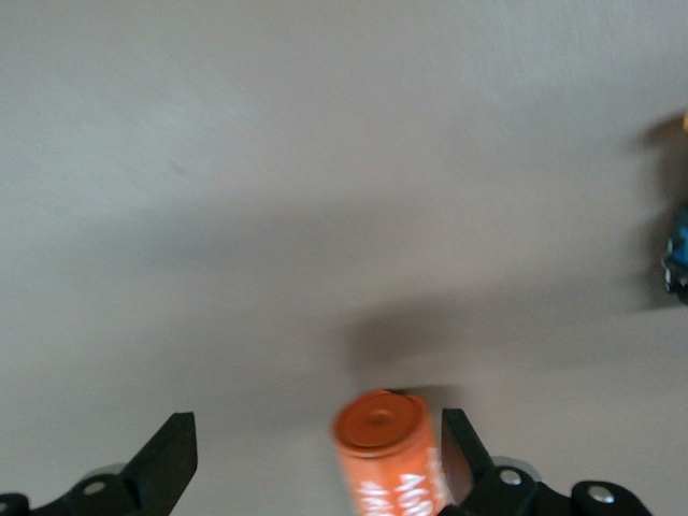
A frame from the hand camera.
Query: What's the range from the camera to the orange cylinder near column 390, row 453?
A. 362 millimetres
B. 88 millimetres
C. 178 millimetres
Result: C
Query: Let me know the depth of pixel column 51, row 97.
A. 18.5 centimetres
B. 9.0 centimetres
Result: A
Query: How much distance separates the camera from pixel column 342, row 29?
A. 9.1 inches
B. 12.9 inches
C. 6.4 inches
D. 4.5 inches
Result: C
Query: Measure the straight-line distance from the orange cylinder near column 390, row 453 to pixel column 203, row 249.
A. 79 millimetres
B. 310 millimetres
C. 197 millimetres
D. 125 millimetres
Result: D
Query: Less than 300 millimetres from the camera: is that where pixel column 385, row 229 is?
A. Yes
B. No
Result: A
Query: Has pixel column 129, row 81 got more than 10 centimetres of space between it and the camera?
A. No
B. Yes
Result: B
